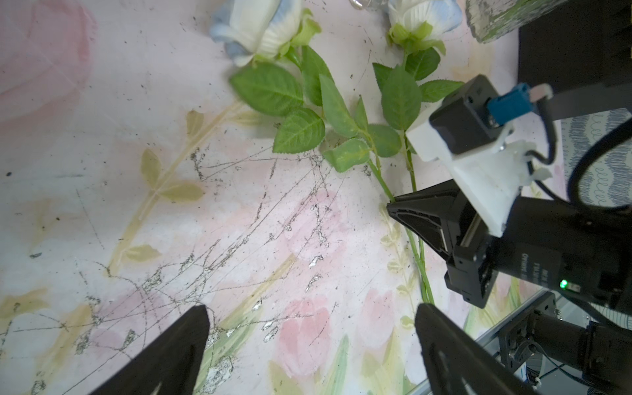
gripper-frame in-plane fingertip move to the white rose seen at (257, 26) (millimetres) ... left 42, then up 118
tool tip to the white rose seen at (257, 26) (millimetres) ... 195
